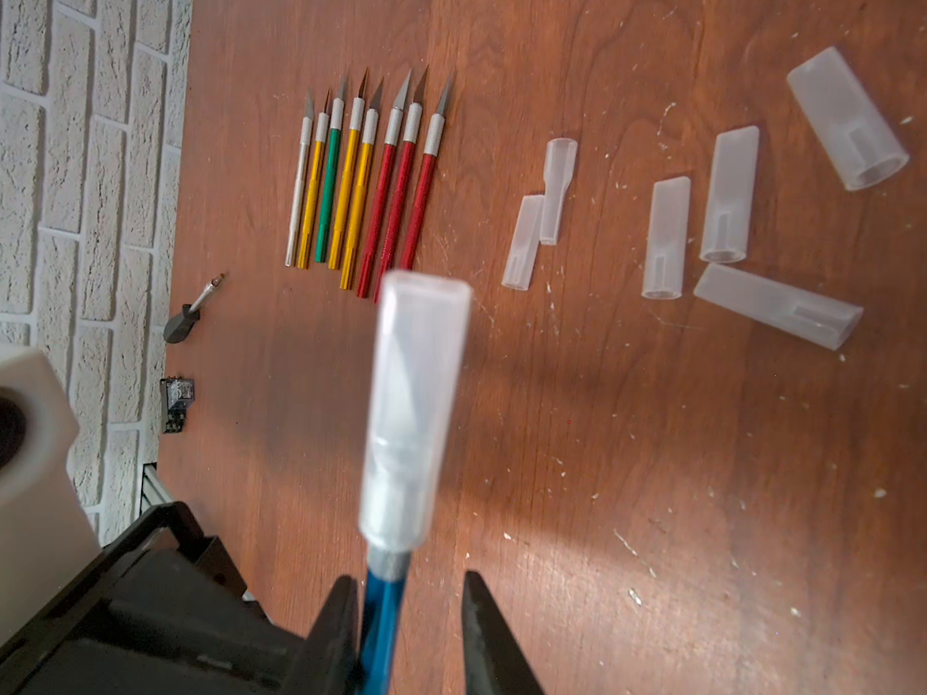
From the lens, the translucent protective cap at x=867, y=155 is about 12 cm away.
